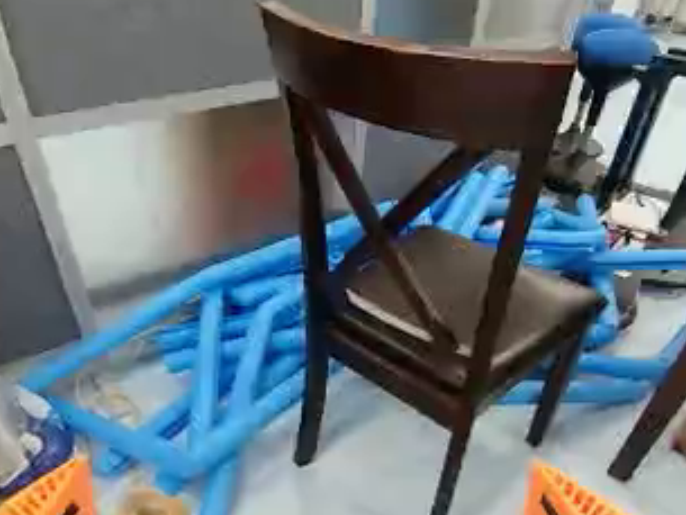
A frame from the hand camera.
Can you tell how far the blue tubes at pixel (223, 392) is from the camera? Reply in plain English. From the viewpoint of this photo, the blue tubes at pixel (223, 392) is 127.5 centimeters away.
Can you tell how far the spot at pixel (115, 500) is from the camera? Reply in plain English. From the viewpoint of this photo, the spot at pixel (115, 500) is 106.8 centimeters away.
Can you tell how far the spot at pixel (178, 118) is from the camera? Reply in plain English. From the viewpoint of this photo, the spot at pixel (178, 118) is 130.4 centimeters away.
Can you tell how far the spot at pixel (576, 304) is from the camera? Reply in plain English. From the viewpoint of this photo, the spot at pixel (576, 304) is 103.5 centimeters away.
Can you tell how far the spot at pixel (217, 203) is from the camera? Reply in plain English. From the viewpoint of this photo, the spot at pixel (217, 203) is 144.4 centimeters away.
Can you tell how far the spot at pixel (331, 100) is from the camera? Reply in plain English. From the viewpoint of this photo, the spot at pixel (331, 100) is 63.4 centimeters away.
